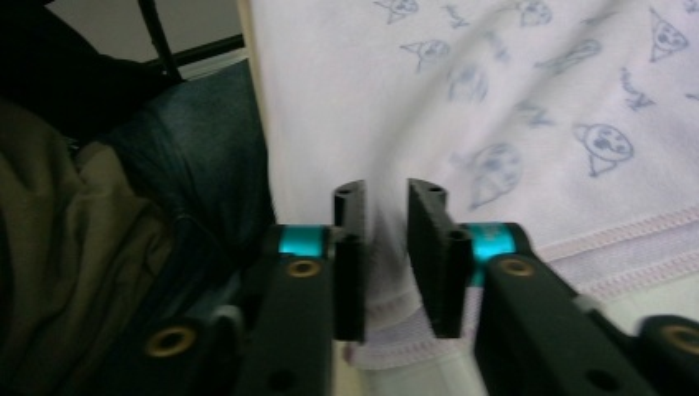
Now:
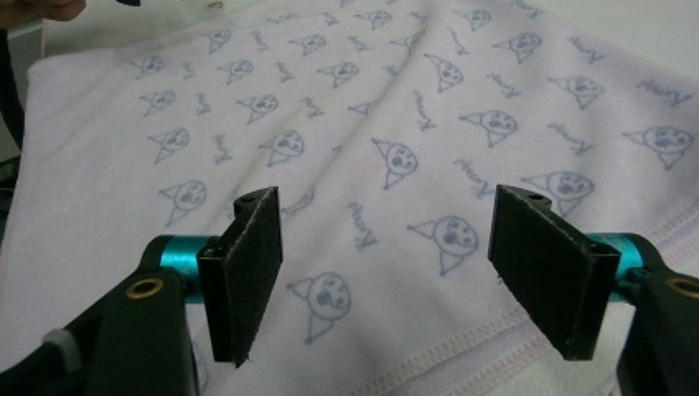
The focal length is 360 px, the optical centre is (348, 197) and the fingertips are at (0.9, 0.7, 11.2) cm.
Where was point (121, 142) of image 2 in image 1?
[348, 5]
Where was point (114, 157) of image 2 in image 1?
[345, 17]
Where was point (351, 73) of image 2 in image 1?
out of view
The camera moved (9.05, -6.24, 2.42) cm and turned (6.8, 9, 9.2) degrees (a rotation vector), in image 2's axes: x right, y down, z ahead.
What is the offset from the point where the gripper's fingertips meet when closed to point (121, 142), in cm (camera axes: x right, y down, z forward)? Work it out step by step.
In image 1: (348, 5)
Lens distortion: small
Without the rotation = (348, 5) rotated by (-6.8, -9, -9.2) degrees = (266, 61)
Parallax in x = 266 − 121 = 145 px
Pixels from centre = 266 − 348 = -82 px
Depth = (focal length × move right − pixels from centre × move ahead) / parallax = (360 × 9.05 − (-82) × 2.42) / 145 = (3258 − (-198.44)) / 145 = 3456.44 / 145 = 23.8 cm
Right of the camera ≈ -15.2 cm
Down from the camera ≈ -3.7 cm
From the fingertips = (right, down, depth) − fingertips = (-15.2, -3.7, 23.8) − (0.9, 0.7, 11.2) = (-16.1, -4.4, 12.6) cm
Between the fingers? no
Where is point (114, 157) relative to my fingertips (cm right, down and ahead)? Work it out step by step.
In image 1: (345, 17)
Lens distortion: small
Without the rotation = (345, 17) rotated by (-6.8, -9, -9.2) degrees = (265, 72)
Parallax in x = 265 − 114 = 151 px
Pixels from centre = 265 − 348 = -83 px
Depth = (focal length × move right − pixels from centre × move ahead) / parallax = (360 × 9.05 − (-83) × 2.42) / 151 = (3258 − (-200.86)) / 151 = 3458.86 / 151 = 22.9 cm
Right of the camera ≈ -15.1 cm
Down from the camera ≈ -2.6 cm
From the fingertips = (right, down, depth) − fingertips = (-15.1, -2.6, 22.9) − (0.9, 0.7, 11.2) = (-16.0, -3.3, 11.7) cm
Between the fingers? no
